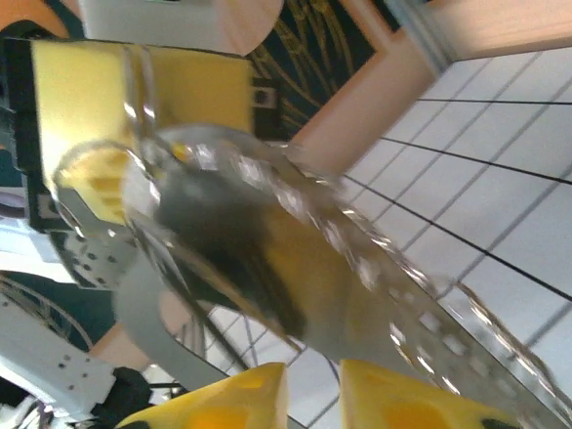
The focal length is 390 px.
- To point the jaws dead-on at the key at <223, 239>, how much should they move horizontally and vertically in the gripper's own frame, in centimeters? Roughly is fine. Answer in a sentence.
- Pointing the fingers straight at the key at <223, 239> calls for a shift of 2 centimetres left and 3 centimetres up.
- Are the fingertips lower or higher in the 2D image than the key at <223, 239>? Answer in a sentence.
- The fingertips are lower in the 2D image.
